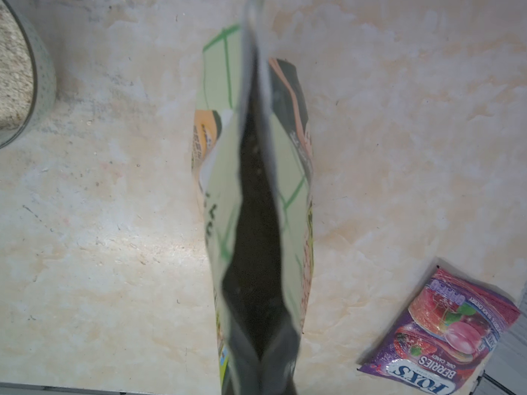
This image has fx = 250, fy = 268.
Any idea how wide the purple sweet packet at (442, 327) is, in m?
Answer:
0.146 metres
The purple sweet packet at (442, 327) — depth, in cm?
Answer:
28.9 centimetres
